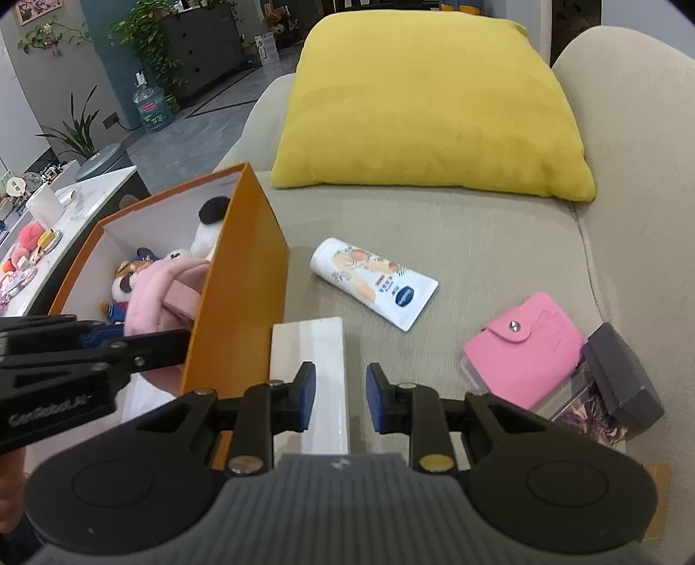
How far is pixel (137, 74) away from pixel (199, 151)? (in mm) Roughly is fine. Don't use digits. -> one thousand two hundred thirty-five millimetres
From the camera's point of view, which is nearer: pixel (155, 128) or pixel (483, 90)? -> pixel (483, 90)
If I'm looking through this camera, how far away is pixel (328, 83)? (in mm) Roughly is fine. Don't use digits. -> three hundred seventy-three millimetres
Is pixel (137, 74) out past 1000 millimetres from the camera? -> yes
